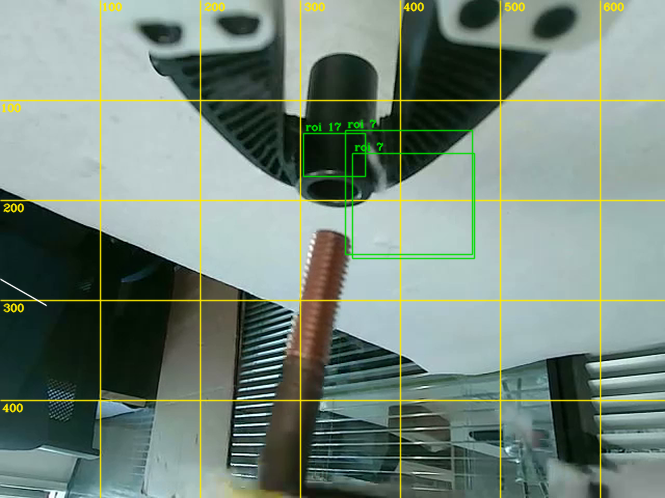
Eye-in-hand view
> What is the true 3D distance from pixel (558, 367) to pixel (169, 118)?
around 69 cm
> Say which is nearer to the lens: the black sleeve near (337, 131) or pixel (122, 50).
the black sleeve near (337, 131)
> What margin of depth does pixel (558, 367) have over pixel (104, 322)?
around 13 cm
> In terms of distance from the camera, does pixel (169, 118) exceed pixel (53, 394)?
no
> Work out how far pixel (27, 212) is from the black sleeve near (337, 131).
around 45 cm
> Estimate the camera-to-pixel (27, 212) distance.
around 46 cm
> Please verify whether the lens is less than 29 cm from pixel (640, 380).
no
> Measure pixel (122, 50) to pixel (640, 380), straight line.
around 74 cm
